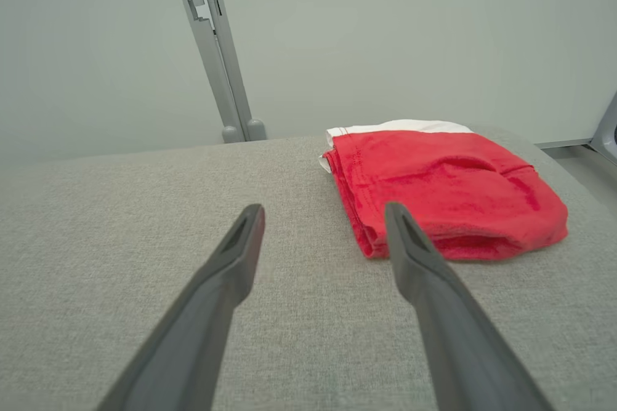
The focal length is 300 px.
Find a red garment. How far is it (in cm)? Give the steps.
Location: (489, 213)
Edges: (340, 192), (559, 198)
Apparent span = sqrt((559 - 340)**2 + (198 - 192)**2) = 219 px
Real span ~ 16.6 cm
Depth = focal length * real span / apparent span = 300 * 16.6 / 219 = 22.7 cm
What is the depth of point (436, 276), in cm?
7.7
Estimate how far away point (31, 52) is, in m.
0.583
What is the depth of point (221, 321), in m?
0.071
